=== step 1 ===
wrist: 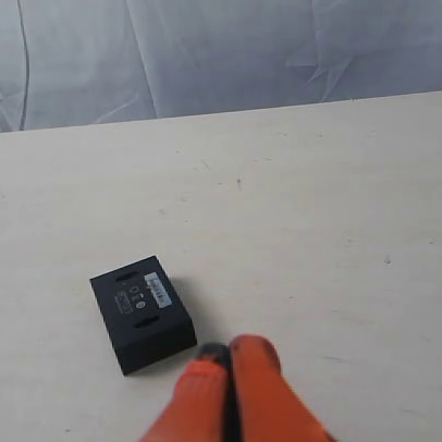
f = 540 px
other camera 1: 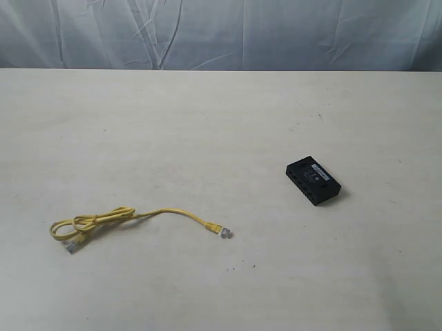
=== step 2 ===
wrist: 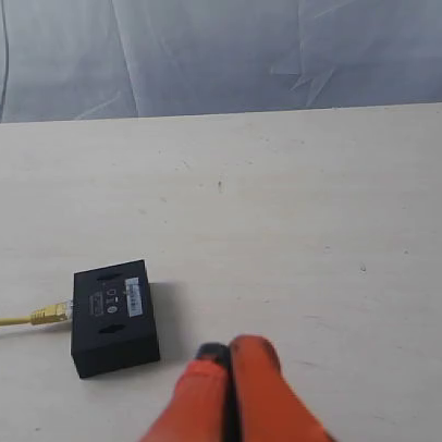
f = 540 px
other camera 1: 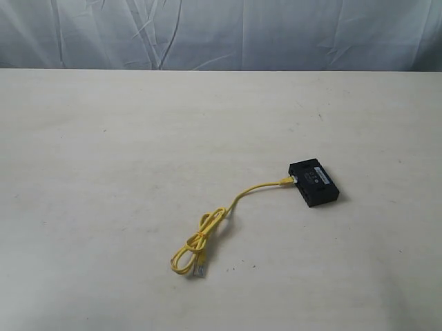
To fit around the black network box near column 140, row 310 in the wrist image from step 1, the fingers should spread 53 mm.
